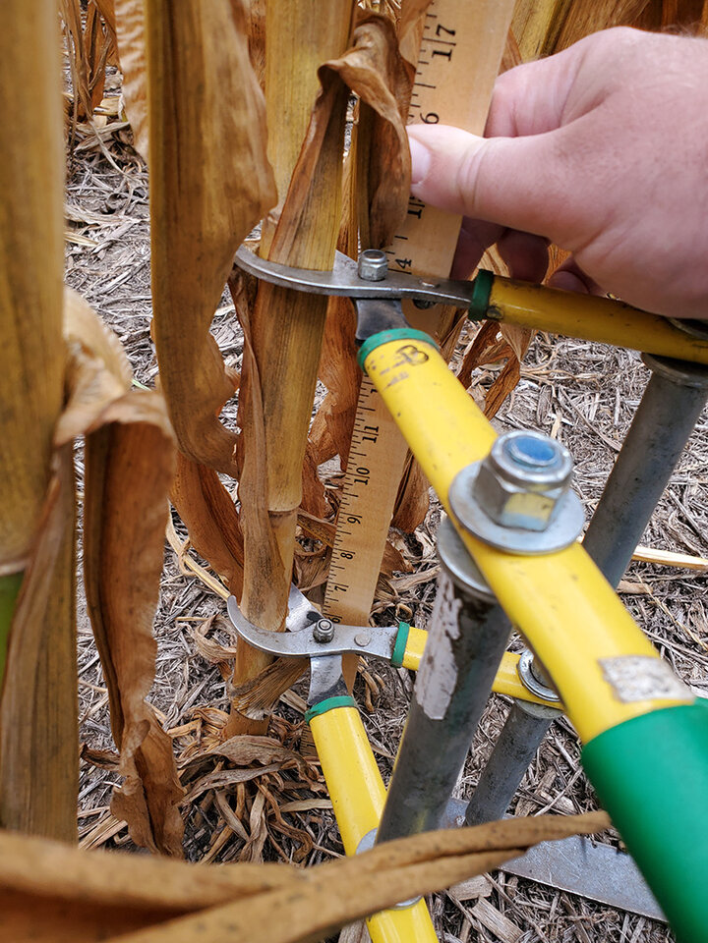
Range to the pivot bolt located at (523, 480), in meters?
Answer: 0.292 m
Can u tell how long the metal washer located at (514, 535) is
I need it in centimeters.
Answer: 3.9 cm
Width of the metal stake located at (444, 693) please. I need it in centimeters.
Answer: 2.5 cm
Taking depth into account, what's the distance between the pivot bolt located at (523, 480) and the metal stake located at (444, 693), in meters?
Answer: 0.100 m
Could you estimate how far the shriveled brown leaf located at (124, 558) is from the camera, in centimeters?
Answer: 33.5 cm
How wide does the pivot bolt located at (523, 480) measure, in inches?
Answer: 1.0 in
